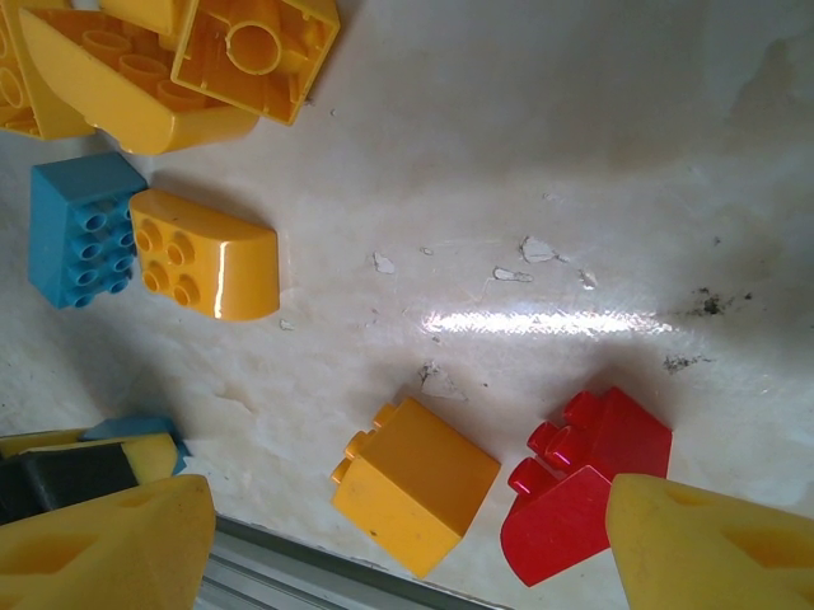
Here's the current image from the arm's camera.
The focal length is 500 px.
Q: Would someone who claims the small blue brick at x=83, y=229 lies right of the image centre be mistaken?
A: yes
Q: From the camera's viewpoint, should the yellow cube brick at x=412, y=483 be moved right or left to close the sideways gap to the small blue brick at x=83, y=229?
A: left
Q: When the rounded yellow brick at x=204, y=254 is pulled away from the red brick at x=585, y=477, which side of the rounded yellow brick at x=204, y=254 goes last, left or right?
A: right
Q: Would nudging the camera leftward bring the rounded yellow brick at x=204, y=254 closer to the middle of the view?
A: yes
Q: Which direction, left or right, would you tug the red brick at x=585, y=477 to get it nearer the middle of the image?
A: left
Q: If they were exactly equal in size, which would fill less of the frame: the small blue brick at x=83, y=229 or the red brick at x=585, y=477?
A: the small blue brick
